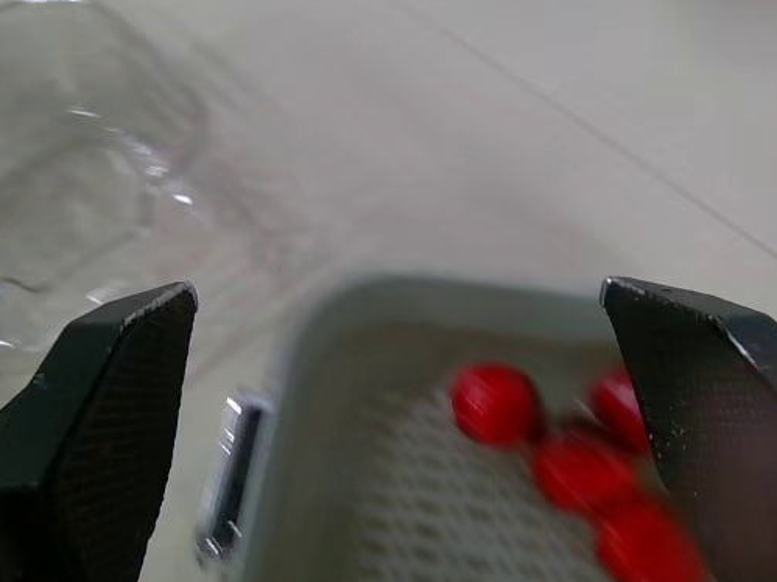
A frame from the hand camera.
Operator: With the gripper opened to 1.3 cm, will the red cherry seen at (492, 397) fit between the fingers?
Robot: Nope
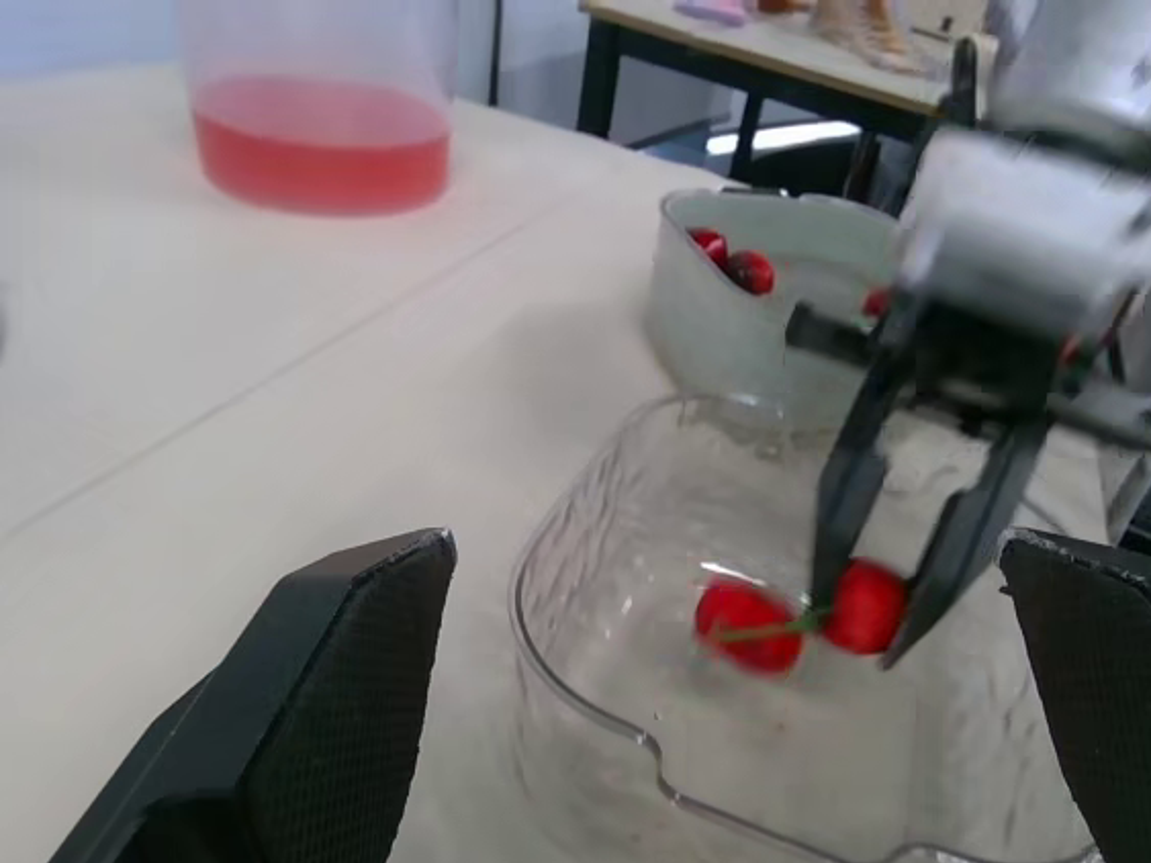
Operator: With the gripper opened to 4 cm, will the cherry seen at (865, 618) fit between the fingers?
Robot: Yep
